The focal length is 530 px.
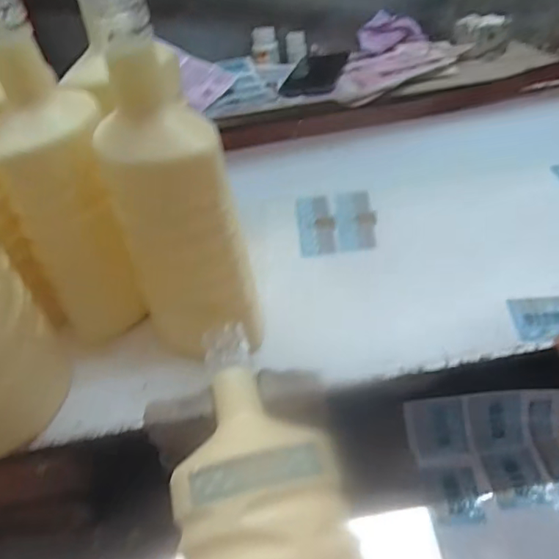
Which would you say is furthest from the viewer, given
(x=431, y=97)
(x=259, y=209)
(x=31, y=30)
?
(x=431, y=97)

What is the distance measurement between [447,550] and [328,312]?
0.674 feet

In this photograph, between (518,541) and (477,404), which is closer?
(518,541)

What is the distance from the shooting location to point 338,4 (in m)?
0.807

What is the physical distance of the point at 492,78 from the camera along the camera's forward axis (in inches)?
27.15

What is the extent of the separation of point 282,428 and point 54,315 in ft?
0.692

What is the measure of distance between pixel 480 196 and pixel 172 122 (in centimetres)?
34.2

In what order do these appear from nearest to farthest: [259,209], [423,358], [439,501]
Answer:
[423,358]
[439,501]
[259,209]

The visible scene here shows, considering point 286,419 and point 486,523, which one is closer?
point 286,419

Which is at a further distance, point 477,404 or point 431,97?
point 431,97

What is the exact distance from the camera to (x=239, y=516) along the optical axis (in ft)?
0.937

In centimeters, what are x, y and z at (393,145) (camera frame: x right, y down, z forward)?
(13.1, -15.4, 60.6)

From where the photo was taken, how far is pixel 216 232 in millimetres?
340

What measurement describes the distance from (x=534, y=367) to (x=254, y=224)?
0.940 ft

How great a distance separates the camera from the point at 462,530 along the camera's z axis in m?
0.416

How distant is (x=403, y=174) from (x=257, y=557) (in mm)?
412

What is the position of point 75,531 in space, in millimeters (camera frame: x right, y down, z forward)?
(-179, 222, 463)

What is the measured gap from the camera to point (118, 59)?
29.4cm

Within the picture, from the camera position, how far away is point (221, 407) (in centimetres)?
34.3

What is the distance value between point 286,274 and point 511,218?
0.218 metres

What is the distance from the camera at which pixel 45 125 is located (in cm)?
34.6

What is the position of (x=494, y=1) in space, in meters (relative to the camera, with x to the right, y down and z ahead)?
(0.342, -0.441, 0.835)

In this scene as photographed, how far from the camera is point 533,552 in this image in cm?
40.2
